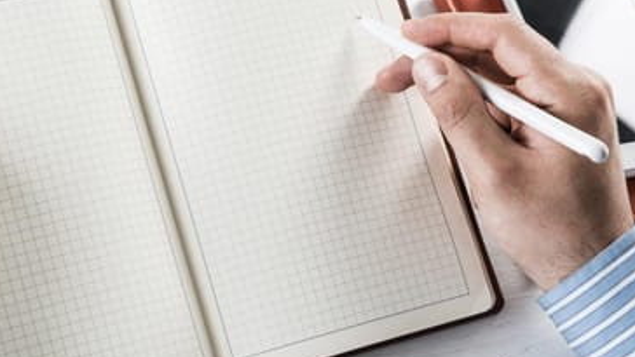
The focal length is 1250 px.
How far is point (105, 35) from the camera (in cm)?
60.5
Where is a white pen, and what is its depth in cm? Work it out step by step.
Pixel: (503, 98)
Endpoints: (358, 20), (607, 157)
Span in the image = sqrt((607 - 358)**2 + (157 - 20)**2) = 284 px
True span ~ 12.5 cm
Distance = focal length * true span / span in the image = 1250 * 12.5 / 284 = 55.0 cm
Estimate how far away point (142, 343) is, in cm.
58.0
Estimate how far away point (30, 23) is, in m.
0.597
